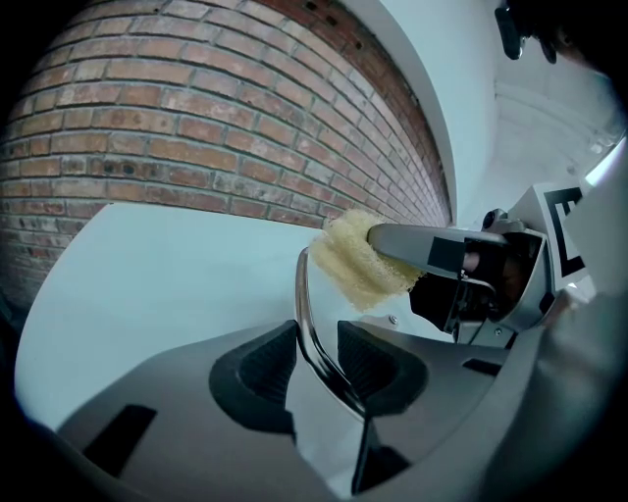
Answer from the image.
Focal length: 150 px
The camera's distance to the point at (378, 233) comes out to 119 mm.
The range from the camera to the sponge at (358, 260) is 127 mm.
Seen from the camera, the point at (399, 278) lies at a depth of 117 mm.
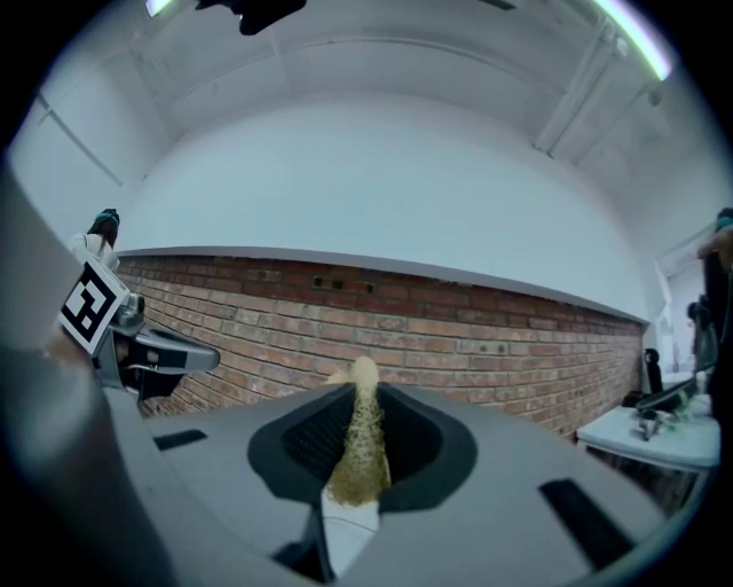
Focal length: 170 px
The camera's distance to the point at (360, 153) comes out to 638 mm.
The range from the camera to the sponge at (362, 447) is 86 mm.
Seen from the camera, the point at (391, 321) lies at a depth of 587 mm.
